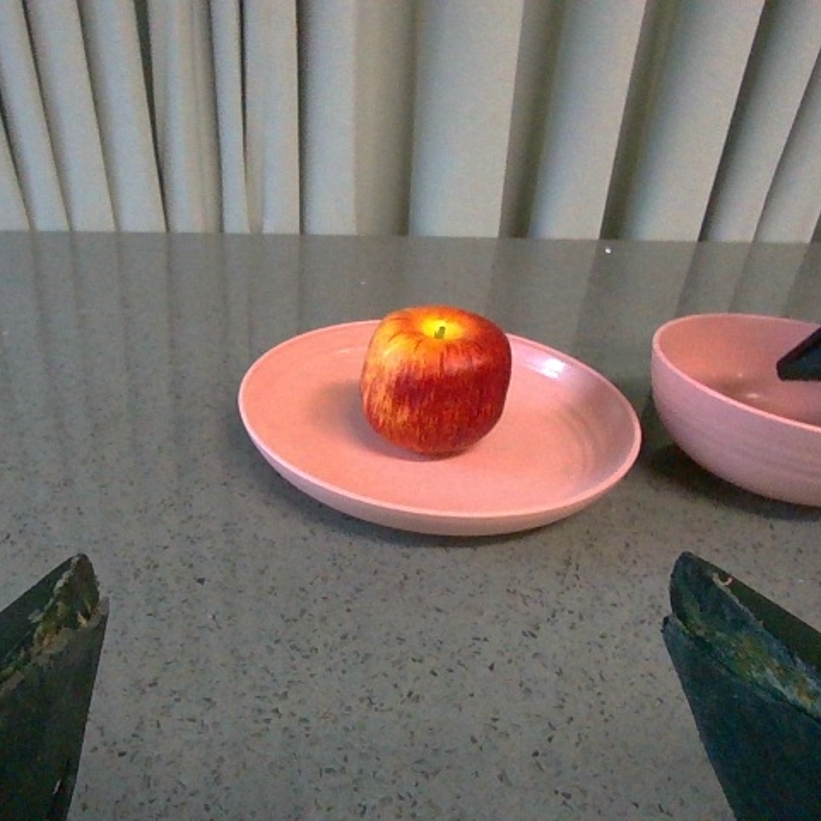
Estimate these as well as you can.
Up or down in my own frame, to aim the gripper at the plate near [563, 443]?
down
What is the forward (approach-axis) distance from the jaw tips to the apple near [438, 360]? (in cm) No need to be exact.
~19 cm
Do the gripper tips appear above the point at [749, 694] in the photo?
yes
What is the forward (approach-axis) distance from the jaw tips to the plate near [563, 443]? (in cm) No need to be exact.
~21 cm
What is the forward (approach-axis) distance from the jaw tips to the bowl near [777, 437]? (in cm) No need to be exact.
~15 cm
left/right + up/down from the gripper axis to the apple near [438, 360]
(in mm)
47 mm to the right / 57 mm down
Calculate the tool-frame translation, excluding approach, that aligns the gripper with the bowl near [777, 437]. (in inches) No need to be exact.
7 in to the right / 3 in down
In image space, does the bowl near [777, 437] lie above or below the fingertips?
above
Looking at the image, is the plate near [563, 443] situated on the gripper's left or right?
right
